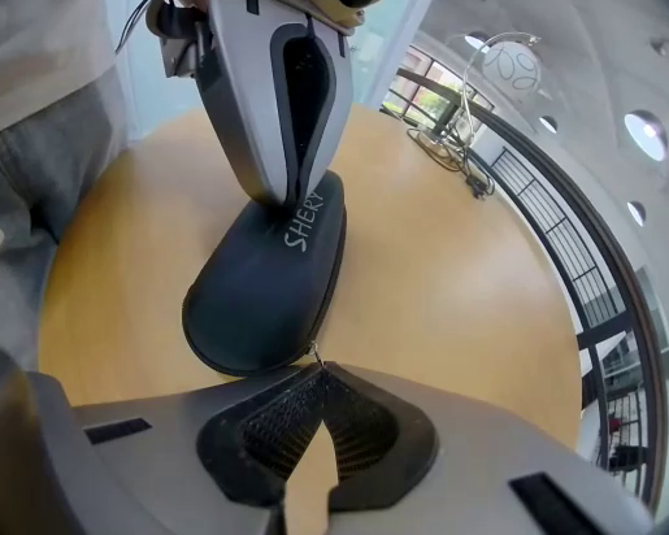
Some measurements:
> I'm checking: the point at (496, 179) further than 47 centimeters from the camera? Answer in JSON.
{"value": true}
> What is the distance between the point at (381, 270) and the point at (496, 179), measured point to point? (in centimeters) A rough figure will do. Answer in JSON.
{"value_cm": 104}
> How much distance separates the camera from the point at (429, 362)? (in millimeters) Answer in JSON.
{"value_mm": 144}
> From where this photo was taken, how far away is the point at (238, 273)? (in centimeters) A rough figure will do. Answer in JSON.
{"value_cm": 8}
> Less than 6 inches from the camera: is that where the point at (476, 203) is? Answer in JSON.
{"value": false}
